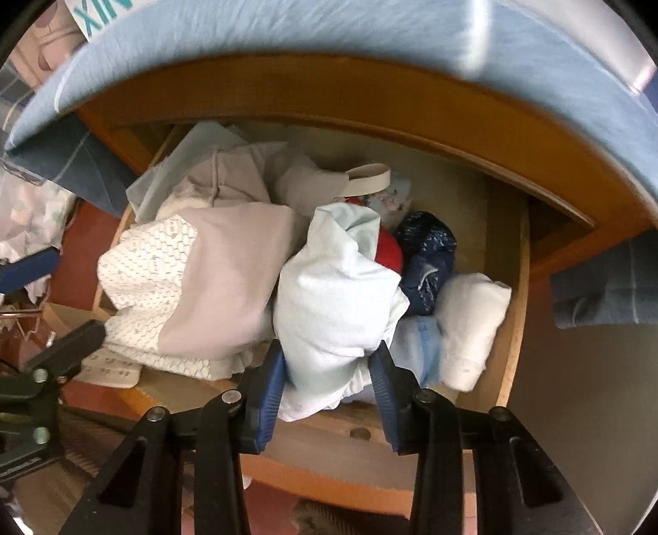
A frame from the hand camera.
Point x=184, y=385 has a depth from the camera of 132 mm.
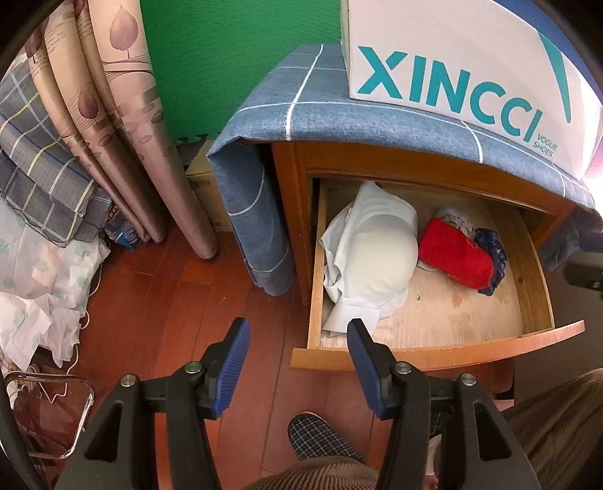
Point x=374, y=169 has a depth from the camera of 197 mm.
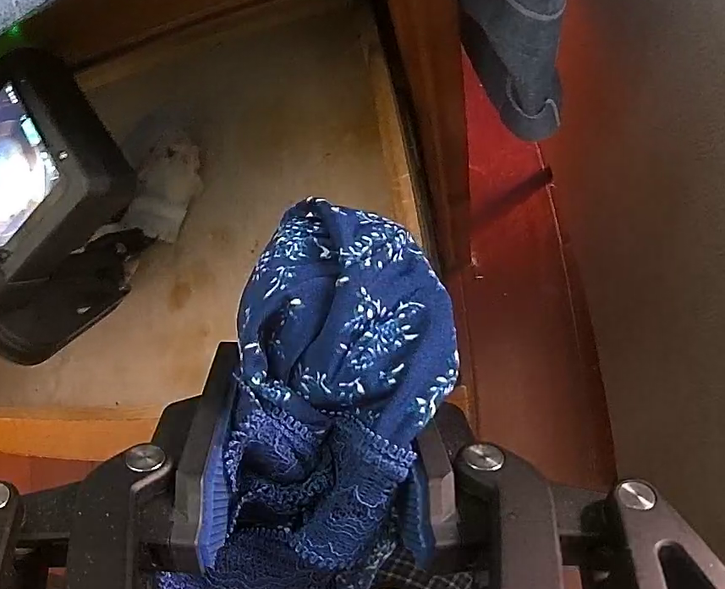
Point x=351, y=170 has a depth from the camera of 306 mm.
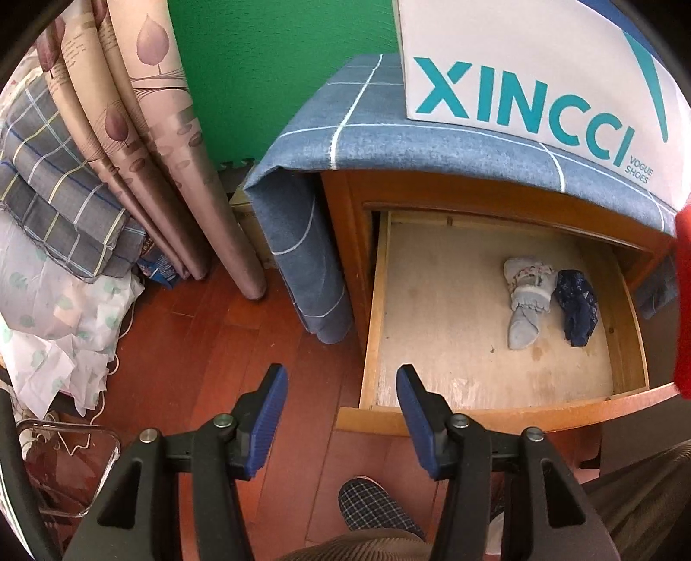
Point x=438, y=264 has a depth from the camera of 335 mm.
